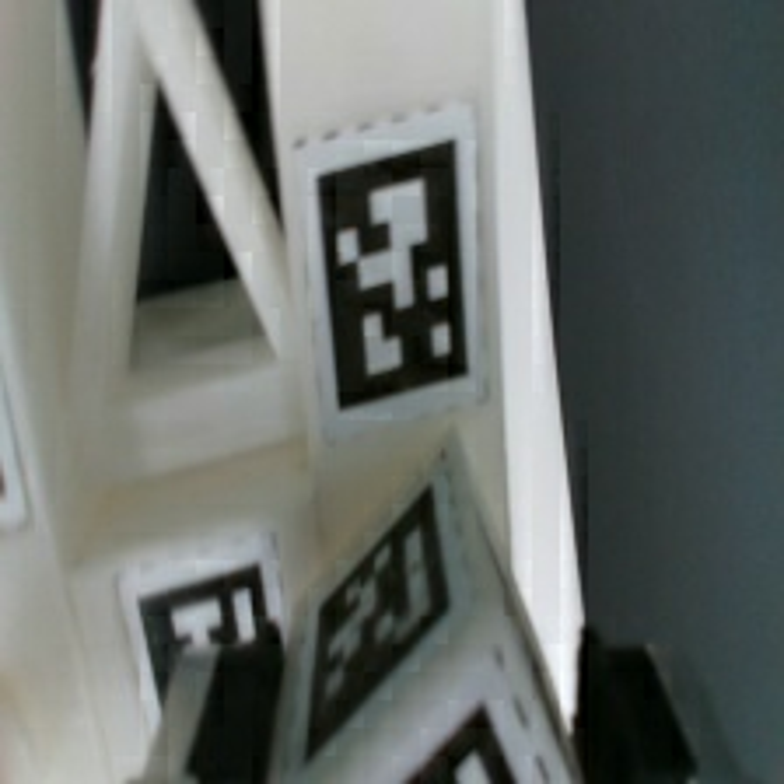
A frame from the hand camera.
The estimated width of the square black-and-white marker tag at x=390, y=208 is 1.0 inches.
